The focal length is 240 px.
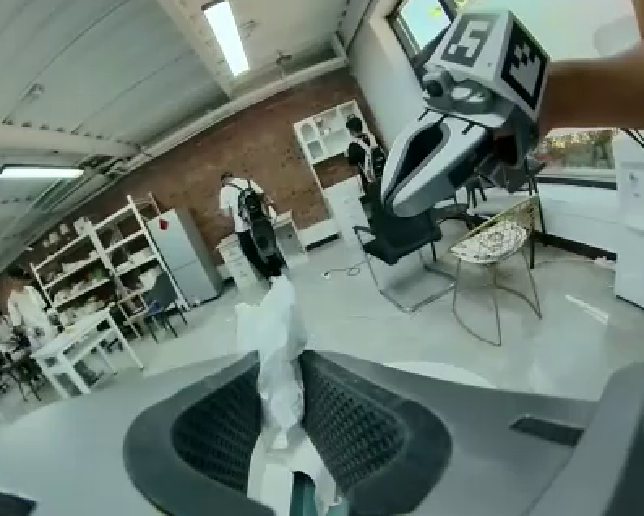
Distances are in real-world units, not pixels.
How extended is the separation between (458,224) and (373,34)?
3585 millimetres

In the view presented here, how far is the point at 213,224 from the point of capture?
5309 mm

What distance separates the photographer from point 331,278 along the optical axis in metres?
3.981

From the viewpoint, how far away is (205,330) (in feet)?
12.219

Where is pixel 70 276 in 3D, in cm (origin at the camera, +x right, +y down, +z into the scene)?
(-658.2, 68.9, 451.3)

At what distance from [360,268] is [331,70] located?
173.27 inches

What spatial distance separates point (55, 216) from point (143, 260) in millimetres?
3346

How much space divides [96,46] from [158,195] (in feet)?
12.516

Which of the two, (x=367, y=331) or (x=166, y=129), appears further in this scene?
(x=166, y=129)

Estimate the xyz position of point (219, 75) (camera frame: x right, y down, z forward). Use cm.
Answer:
(-164.5, -310.0, 324.4)

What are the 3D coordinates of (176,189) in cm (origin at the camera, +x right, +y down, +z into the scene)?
(-336.2, -158.0, 489.5)

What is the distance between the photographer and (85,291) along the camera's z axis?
4335 mm

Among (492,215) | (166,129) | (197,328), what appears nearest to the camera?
(492,215)

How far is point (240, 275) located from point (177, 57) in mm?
4049

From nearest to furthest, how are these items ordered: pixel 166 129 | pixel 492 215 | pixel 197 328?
pixel 492 215 < pixel 197 328 < pixel 166 129

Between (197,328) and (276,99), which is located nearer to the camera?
(197,328)

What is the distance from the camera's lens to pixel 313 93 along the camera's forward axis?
4.849 meters

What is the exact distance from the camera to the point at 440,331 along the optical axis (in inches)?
84.45

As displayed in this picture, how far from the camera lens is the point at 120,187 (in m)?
4.594

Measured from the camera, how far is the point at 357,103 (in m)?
5.073

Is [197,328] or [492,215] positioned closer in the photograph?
[492,215]

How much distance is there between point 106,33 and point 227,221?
431.1 cm

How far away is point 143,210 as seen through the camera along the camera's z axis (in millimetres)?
4837
